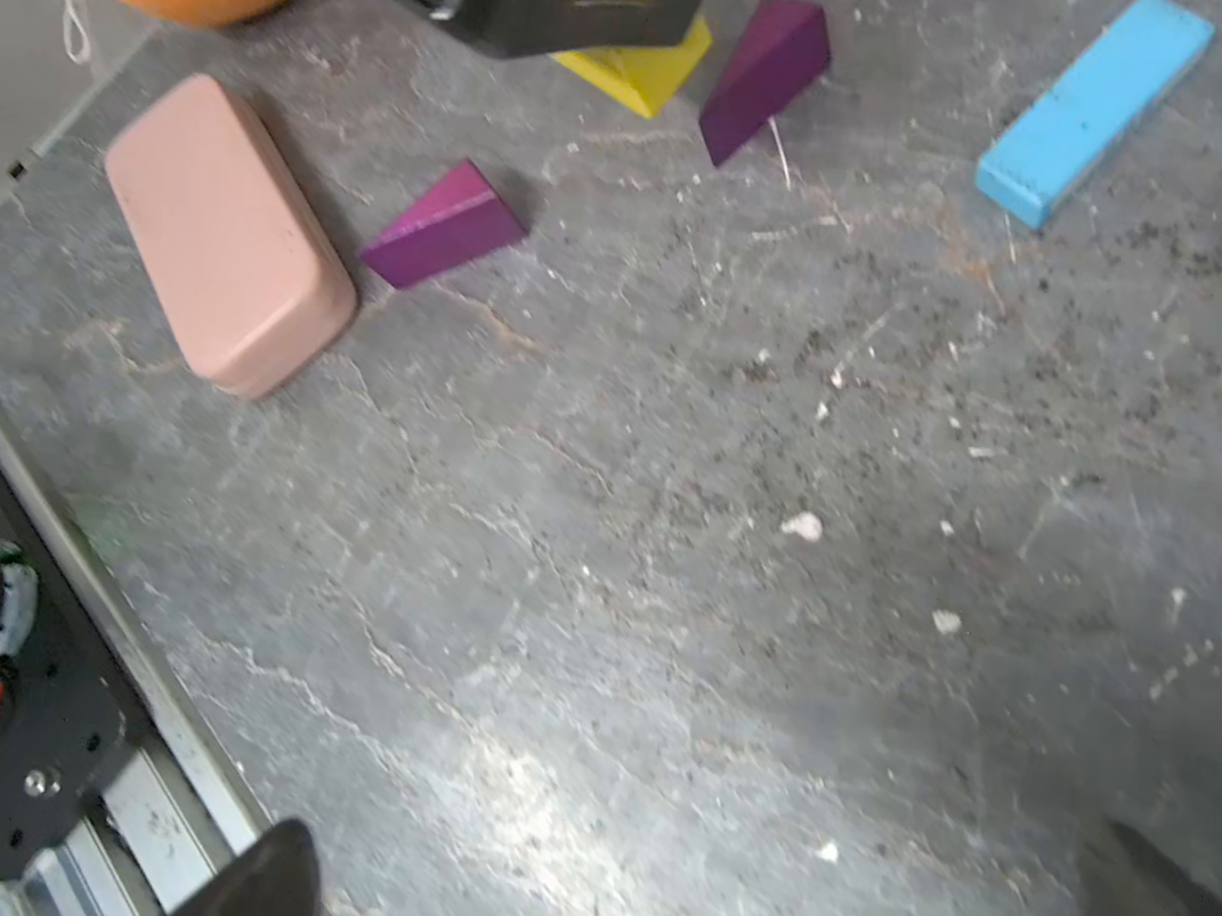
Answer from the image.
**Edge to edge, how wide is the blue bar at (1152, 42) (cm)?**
about 2.9 centimeters

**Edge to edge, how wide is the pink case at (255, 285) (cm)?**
about 7.2 centimeters

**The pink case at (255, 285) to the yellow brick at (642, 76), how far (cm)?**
about 20.3 centimeters

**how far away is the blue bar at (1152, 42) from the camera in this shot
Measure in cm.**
about 26.7 centimeters

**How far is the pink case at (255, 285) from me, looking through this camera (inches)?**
about 12.5 inches

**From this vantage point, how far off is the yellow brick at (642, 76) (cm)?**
about 21.4 centimeters

